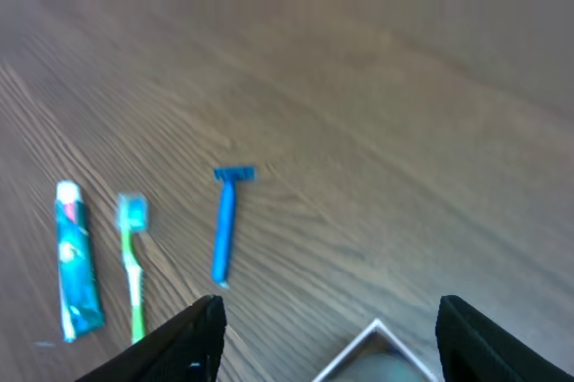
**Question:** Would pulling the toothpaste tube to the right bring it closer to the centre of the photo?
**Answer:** Yes

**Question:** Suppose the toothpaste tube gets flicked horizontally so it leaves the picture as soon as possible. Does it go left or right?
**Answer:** Left

